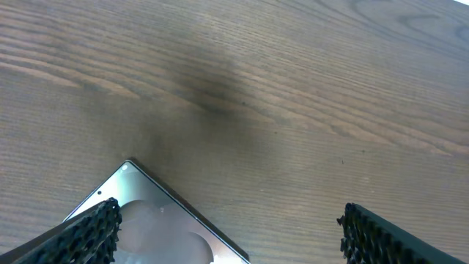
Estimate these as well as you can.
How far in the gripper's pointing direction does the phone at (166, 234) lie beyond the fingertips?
3.5 inches
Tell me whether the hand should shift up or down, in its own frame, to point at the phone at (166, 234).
down
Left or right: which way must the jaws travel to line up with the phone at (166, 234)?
left
